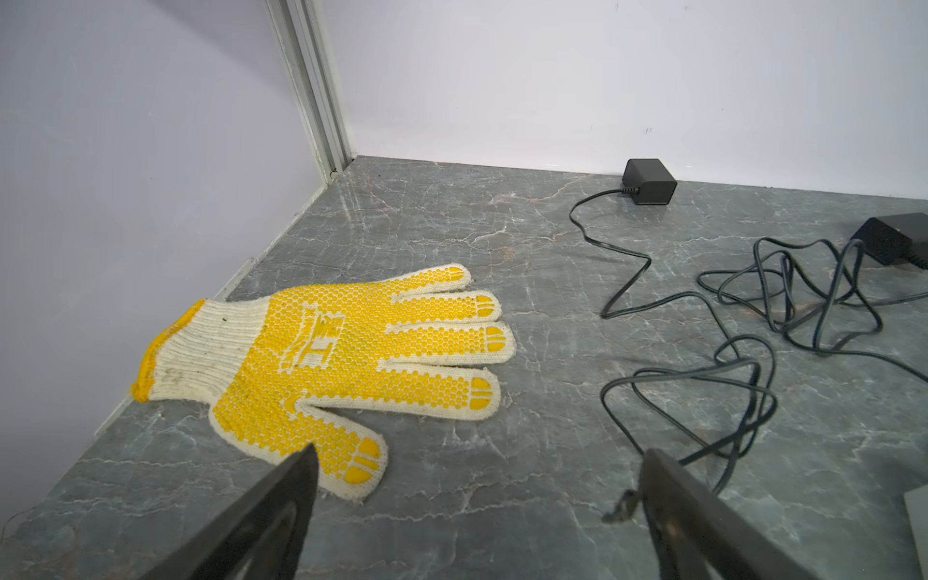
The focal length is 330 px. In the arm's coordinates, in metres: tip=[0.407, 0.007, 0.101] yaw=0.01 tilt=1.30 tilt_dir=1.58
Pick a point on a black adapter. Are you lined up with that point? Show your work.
Black adapter: at (649, 181)
Spot straight below the gripper: (469, 550)
Error right in the image ≈ 0.184 m
Error up in the image ≈ 0.272 m
Image right, in the arm's axes = (cos(yaw), sin(yaw)) = (cos(0.01), sin(0.01)) = (1.000, 0.010)
Image up, in the arm's axes = (-sin(yaw), cos(yaw)) = (-0.010, 1.000)
Move = error right · image right + error up · image up = 0.184 · (1.000, 0.010) + 0.272 · (-0.010, 1.000) = (0.181, 0.274) m
Target = tip + move = (0.407, 0.007) + (0.181, 0.274) = (0.588, 0.281) m
Distance to move = √(0.181² + 0.274²) = 0.328 m
Lined up (within 0.02 m)? 0.328 ≥ 0.02, so no
